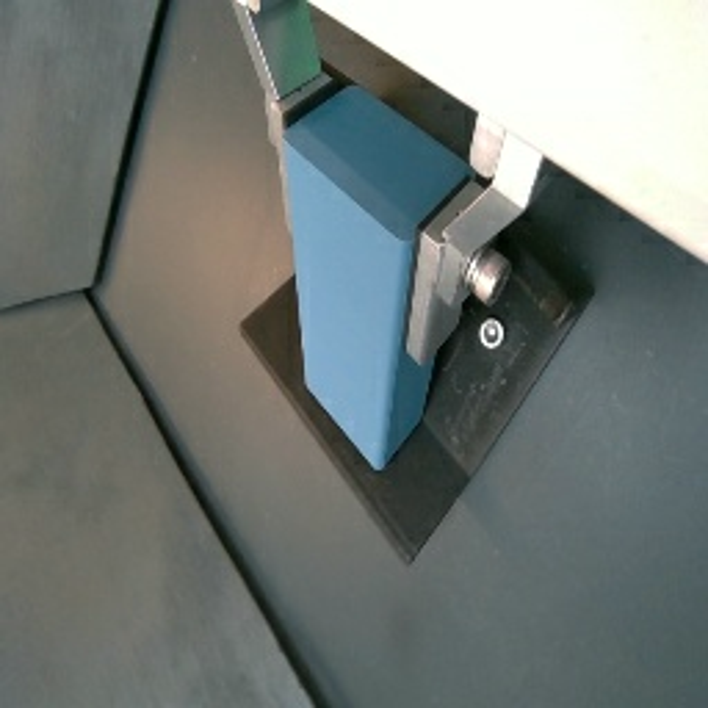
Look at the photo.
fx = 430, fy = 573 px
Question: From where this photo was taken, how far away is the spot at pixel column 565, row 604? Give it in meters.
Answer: 0.182m

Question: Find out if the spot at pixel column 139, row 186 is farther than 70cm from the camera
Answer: no

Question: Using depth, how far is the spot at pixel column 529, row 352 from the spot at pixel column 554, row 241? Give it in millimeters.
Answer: 35mm

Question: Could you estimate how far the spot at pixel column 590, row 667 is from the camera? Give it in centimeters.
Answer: 17.9cm

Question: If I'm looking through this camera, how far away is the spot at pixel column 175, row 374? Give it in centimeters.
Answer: 31.4cm

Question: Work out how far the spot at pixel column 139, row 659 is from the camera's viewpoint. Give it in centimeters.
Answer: 26.5cm

